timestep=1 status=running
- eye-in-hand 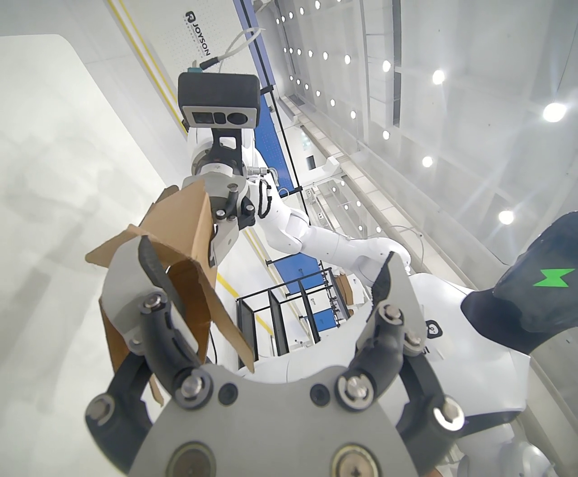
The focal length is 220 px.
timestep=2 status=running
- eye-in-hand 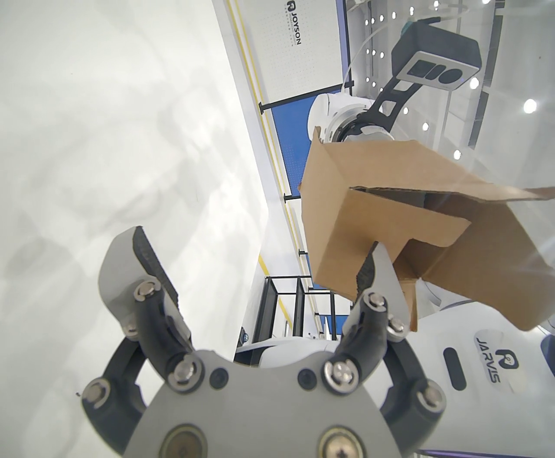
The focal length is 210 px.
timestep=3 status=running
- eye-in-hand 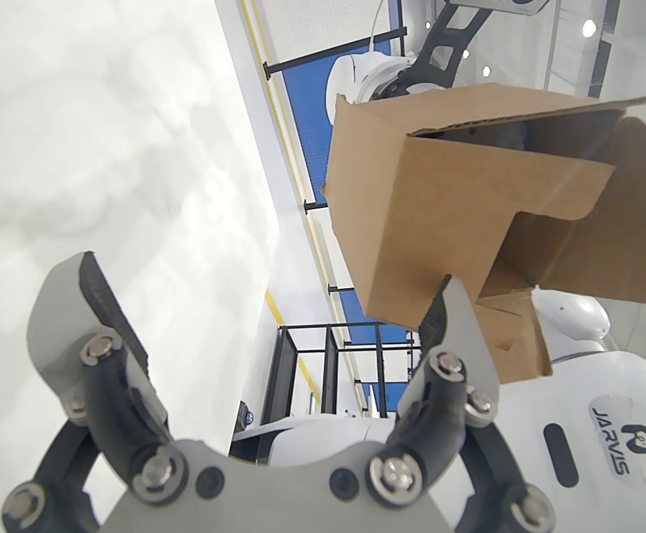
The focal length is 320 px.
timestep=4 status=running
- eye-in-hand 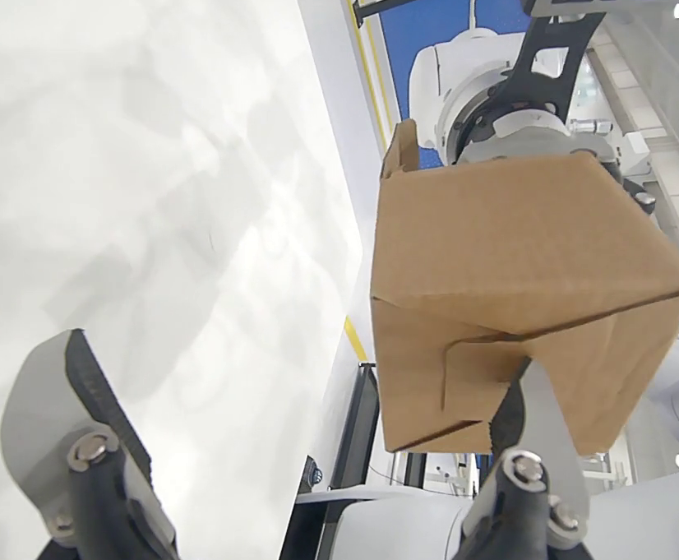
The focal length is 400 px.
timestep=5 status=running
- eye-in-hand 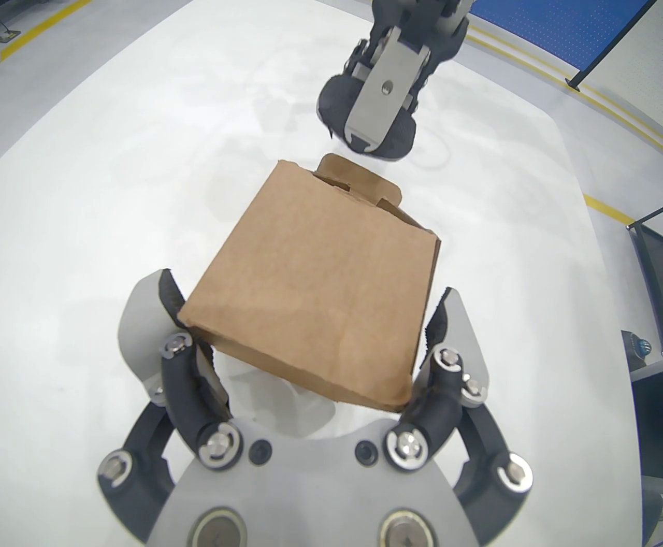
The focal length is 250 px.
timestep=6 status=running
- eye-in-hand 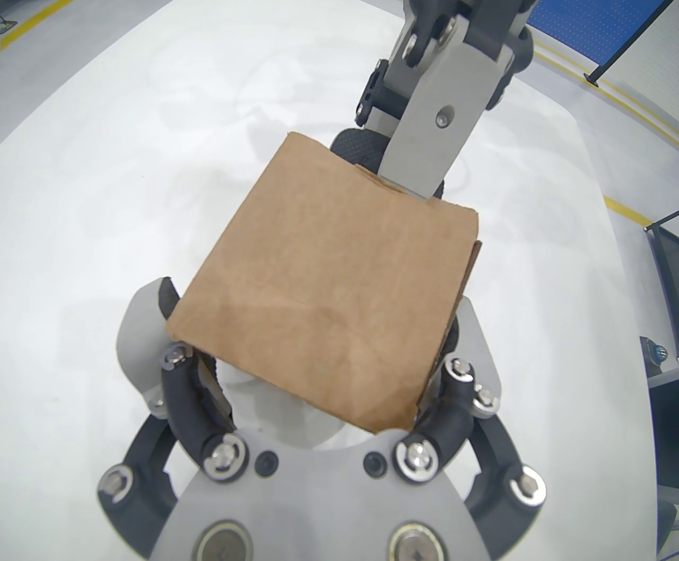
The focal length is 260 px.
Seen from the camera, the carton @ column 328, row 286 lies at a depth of 0.09 metres.
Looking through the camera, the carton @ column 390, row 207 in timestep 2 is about 0.11 metres away.
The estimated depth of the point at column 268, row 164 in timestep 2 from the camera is 2.93 metres.
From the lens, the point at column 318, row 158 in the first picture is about 6.09 metres away.
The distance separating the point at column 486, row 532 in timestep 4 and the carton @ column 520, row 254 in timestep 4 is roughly 0.07 metres.
